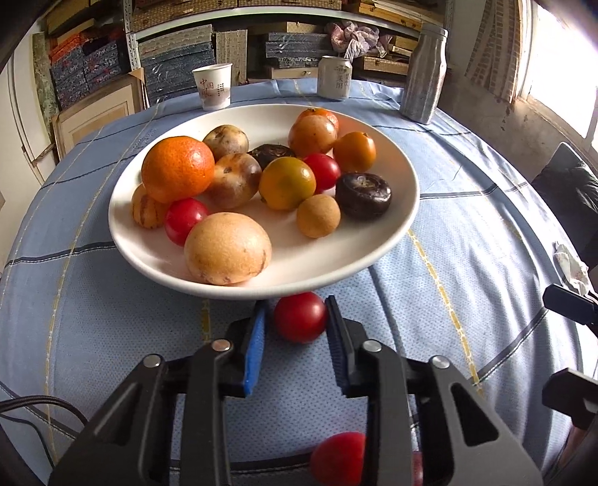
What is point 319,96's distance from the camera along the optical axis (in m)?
0.391

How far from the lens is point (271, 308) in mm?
130

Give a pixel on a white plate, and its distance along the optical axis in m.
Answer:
(389,239), 0.114 m

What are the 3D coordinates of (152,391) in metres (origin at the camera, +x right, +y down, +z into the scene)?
(-0.044, 0.045, 0.050)

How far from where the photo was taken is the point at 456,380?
53 millimetres

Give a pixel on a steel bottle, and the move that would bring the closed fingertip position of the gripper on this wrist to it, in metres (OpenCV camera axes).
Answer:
[424,73], offset (0.231, -0.344, 0.143)

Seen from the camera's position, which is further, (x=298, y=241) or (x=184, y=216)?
(x=298, y=241)

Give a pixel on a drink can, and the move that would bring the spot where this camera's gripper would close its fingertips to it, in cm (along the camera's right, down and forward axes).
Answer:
(335, 77), offset (7.4, -34.6, 20.4)

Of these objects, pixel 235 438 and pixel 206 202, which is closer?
pixel 235 438

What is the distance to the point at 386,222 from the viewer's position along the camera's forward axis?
0.143m

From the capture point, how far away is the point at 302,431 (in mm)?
88

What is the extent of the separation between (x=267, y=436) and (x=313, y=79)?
1.977 ft

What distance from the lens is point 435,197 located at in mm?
202

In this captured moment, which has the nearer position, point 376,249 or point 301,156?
point 376,249

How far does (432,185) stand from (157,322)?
280 millimetres

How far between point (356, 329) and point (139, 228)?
0.508ft

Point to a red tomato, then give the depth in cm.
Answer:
(300, 317), 10.3 cm

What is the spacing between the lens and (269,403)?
97mm

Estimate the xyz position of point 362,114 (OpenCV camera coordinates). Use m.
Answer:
(0.114, -0.226, 0.336)

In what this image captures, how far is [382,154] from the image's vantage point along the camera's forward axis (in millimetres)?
195

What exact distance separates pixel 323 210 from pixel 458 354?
130 millimetres

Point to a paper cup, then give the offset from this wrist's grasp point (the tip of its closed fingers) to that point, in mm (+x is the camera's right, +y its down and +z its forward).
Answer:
(213, 91), offset (-141, -302, 181)
